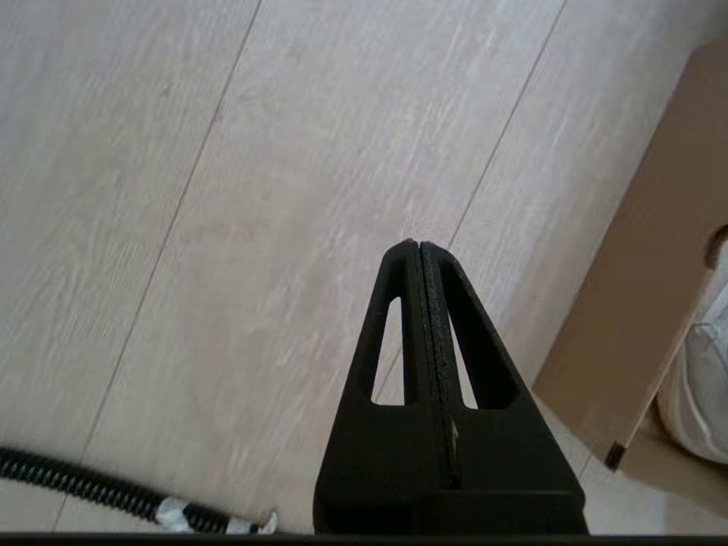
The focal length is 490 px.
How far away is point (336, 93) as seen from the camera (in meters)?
0.317

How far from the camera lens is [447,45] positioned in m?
0.321

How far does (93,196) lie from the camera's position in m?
0.306

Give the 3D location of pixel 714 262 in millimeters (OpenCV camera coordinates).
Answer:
(193, -6, 265)

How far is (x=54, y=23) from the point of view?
0.289m

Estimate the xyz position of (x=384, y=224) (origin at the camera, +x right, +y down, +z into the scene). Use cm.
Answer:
(1.4, -3.3, 33.4)

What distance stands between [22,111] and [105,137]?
47mm

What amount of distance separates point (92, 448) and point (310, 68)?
11.39 inches

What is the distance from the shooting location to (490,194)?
1.116 feet

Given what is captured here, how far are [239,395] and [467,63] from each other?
0.272 m

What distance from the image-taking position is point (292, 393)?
0.344 meters

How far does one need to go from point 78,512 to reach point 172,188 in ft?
0.759

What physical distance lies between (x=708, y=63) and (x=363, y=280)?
0.277 metres

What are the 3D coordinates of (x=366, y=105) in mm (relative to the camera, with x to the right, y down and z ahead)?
(2, -109, 320)

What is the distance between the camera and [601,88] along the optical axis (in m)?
0.339

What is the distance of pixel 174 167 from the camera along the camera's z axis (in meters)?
0.310

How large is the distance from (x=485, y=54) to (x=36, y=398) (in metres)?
0.371

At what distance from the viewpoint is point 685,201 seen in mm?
298
